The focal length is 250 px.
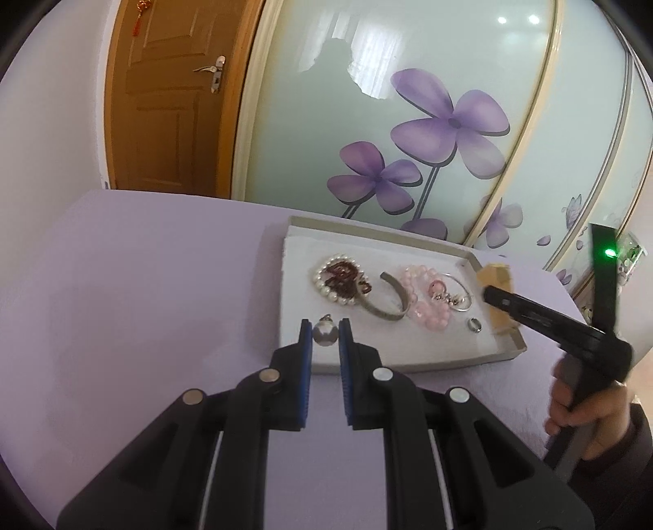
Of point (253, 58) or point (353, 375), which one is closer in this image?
point (353, 375)

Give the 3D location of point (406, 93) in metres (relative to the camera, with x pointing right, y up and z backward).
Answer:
(0.208, 0.446, -0.509)

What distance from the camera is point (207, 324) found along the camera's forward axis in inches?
7.72

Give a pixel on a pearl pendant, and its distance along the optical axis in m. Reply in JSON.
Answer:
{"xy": [324, 334], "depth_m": 0.119}

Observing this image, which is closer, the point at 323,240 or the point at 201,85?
the point at 323,240

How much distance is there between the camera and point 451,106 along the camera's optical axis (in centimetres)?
52.4

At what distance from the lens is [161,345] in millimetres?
167

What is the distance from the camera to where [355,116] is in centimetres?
55.6

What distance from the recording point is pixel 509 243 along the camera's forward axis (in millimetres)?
930

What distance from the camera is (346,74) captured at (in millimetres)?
477

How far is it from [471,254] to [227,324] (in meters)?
0.368

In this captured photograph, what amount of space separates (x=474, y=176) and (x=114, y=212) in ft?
3.005

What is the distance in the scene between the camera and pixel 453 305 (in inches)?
11.54

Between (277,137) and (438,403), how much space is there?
26.08 inches

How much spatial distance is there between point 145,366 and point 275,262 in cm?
17.5

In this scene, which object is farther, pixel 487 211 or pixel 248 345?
pixel 487 211

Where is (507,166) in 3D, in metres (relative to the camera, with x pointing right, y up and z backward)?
(0.617, 0.339, -0.637)

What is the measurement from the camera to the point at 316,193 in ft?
2.314
